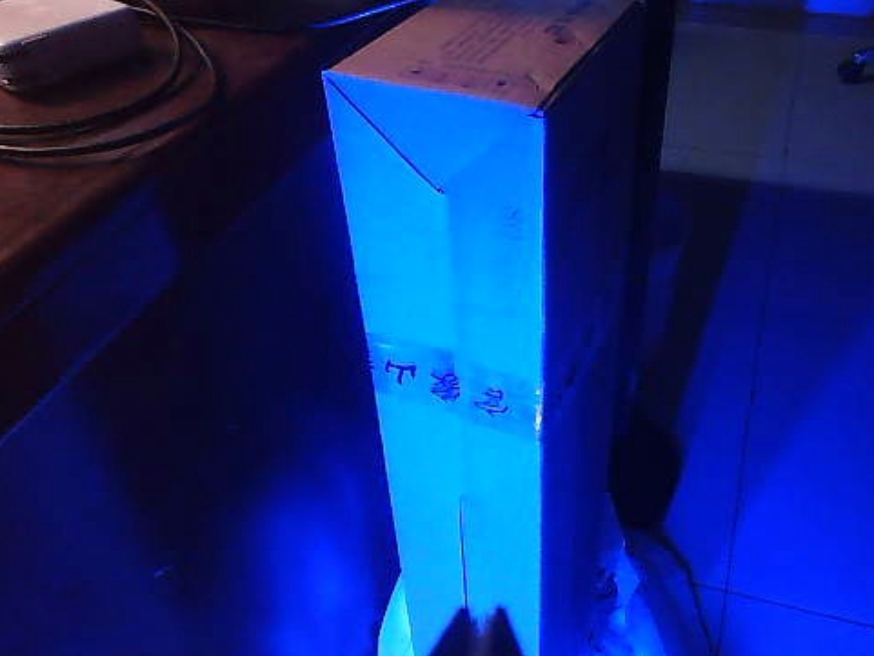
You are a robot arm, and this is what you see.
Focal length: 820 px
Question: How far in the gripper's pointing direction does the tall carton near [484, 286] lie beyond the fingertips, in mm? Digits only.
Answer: 313

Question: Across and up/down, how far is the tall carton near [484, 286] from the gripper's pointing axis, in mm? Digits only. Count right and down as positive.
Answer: [-36, 140]

